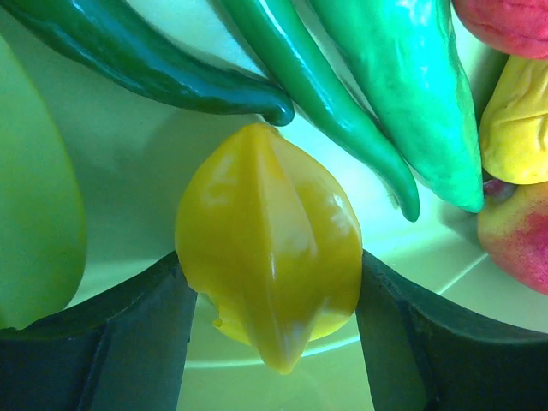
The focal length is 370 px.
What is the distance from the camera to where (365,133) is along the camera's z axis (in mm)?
126

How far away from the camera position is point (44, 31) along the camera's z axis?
0.260ft

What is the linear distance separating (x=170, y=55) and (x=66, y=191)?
4.2 cm

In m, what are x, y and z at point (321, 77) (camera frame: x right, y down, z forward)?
(0.014, -0.037, 0.106)

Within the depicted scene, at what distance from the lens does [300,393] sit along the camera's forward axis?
0.149m

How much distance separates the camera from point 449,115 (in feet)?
0.398

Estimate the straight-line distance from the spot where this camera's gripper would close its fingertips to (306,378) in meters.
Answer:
0.055

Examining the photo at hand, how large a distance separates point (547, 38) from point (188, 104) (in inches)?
3.56

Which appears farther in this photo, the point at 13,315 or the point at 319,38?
the point at 319,38

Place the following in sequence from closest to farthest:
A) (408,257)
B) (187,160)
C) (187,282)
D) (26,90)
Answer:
(26,90), (187,282), (187,160), (408,257)

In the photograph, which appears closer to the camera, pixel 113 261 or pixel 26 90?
pixel 26 90

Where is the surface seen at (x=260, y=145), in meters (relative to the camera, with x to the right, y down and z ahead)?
(-0.003, -0.016, 0.098)

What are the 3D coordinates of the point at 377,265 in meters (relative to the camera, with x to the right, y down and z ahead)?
(0.031, 0.018, 0.112)

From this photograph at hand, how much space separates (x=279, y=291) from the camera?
0.102 metres

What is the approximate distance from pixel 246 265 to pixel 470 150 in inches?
3.96

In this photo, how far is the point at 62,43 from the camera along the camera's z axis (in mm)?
82

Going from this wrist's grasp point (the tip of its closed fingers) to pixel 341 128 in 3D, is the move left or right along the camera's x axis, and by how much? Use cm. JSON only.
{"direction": "right", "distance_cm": 2.2}

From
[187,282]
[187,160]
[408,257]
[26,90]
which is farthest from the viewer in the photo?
[408,257]

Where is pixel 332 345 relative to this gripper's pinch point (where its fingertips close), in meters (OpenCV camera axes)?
(0.026, 0.043, 0.015)

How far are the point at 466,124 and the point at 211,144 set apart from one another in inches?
3.54

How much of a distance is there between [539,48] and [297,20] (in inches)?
2.38

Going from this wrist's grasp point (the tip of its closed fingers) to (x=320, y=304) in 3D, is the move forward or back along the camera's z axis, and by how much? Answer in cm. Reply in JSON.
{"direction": "back", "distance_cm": 3.8}

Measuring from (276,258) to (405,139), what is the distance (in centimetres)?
7.0

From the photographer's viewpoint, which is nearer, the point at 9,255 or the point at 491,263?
the point at 9,255

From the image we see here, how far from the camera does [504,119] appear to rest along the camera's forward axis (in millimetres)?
144

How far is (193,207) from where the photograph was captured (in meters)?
0.106

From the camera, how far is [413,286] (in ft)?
0.319
